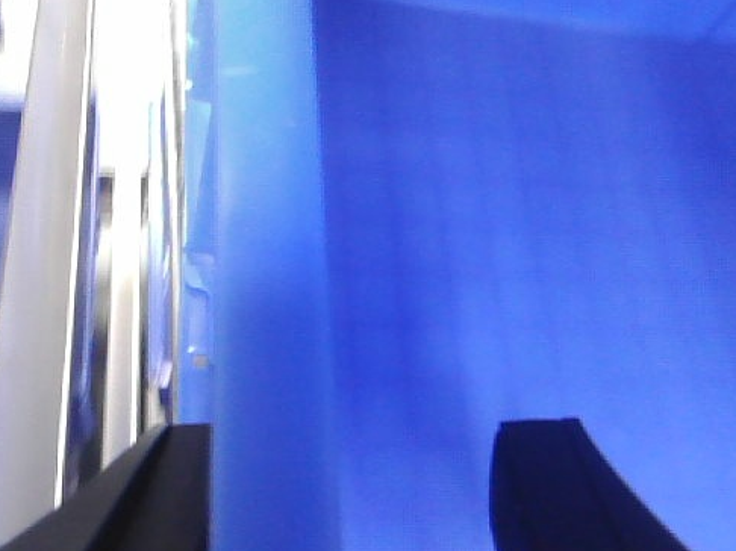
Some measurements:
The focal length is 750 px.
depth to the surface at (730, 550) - 276 millimetres
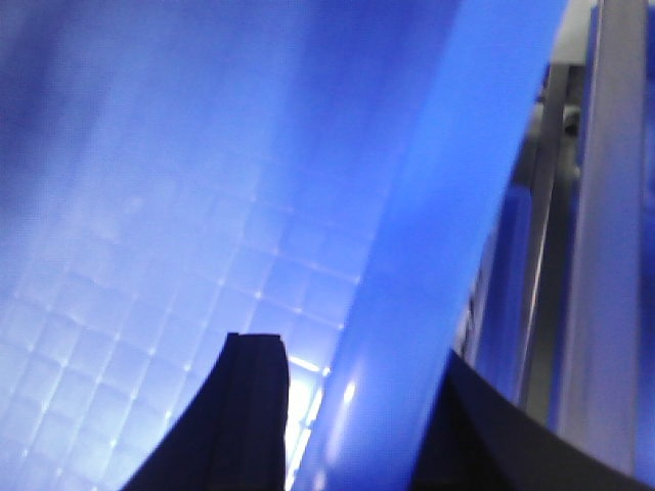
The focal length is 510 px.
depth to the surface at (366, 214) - 266 millimetres
